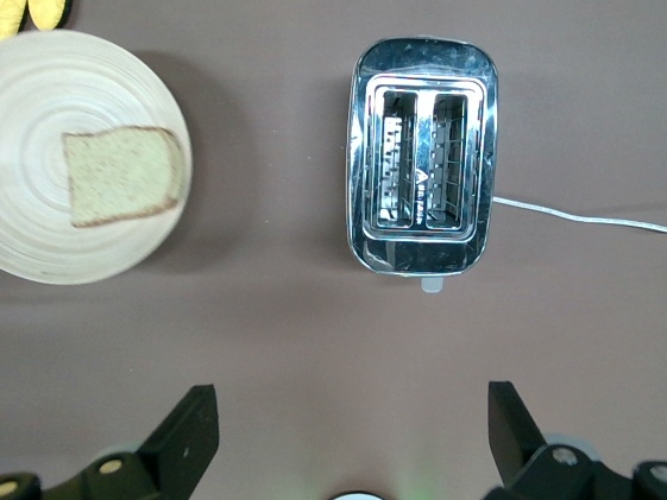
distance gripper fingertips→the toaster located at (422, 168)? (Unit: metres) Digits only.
0.339
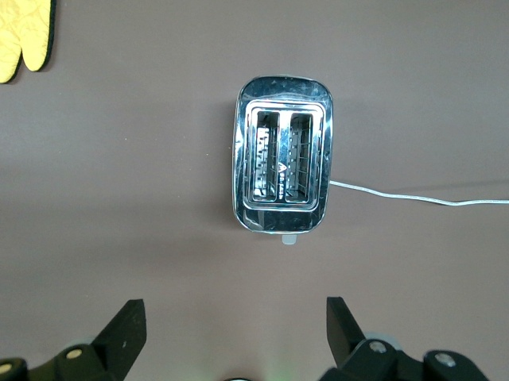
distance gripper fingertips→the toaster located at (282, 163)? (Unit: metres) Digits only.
0.340
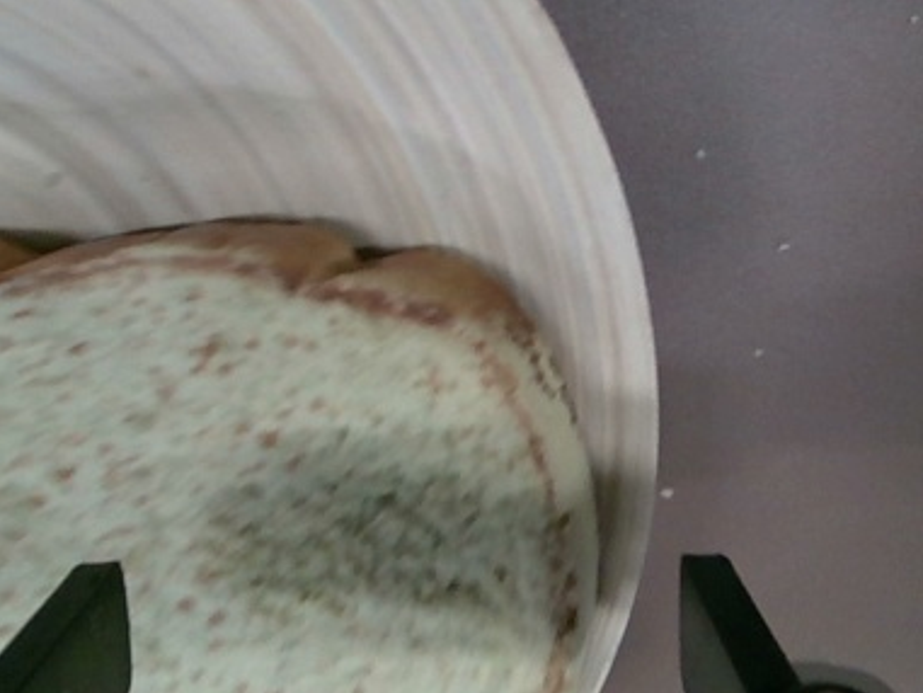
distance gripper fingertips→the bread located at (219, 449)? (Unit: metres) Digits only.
0.039
